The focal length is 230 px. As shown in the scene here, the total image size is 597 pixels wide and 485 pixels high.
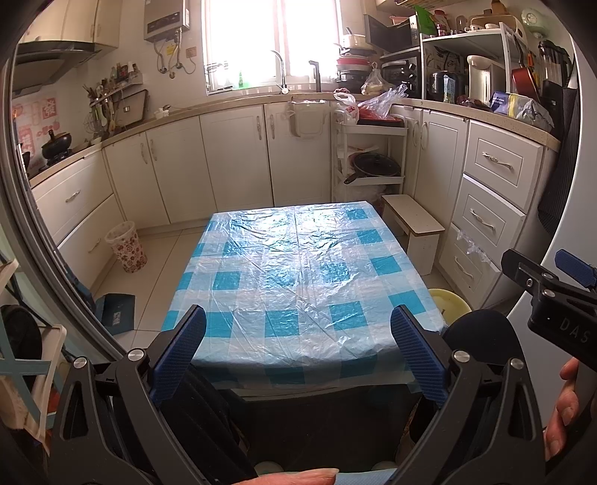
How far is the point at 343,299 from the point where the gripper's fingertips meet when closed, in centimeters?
28.2

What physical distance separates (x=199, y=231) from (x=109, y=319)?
0.818 metres

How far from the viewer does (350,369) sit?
11.75 inches

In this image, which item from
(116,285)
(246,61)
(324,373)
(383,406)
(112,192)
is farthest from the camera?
(246,61)

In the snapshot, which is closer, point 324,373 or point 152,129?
point 324,373

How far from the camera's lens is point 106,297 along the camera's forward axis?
84.1 cm

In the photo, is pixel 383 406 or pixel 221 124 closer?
pixel 383 406

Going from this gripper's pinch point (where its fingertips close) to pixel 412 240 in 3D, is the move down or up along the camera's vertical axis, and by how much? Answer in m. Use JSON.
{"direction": "up", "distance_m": 0.044}

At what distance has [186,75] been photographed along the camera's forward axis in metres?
1.263

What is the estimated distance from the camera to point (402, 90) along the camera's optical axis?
0.913 metres

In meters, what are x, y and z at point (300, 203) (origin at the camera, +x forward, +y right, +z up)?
(1.422, 0.023, 0.244)

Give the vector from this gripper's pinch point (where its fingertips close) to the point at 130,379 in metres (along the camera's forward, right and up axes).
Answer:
(-0.080, -0.055, -0.011)

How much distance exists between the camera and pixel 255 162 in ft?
4.098

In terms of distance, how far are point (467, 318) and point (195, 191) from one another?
1431 mm

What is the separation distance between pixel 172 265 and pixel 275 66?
1.584m

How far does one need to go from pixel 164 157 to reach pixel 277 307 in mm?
1241

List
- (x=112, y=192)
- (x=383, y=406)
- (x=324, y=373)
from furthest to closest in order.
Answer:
(x=112, y=192)
(x=383, y=406)
(x=324, y=373)

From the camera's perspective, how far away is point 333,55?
1.349m

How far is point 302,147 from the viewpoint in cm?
122.2

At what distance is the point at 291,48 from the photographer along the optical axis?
4.295 ft

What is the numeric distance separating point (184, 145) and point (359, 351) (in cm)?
132.8

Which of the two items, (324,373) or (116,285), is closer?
(324,373)

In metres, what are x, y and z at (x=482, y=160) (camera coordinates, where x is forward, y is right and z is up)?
(0.562, 0.637, 0.283)

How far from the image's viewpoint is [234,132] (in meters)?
1.137

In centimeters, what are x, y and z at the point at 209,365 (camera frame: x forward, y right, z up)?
(29.0, -13.0, -18.3)

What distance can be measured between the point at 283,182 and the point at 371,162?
524 mm

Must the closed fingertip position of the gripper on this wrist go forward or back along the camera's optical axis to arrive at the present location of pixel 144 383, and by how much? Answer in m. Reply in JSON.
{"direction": "back", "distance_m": 0.074}
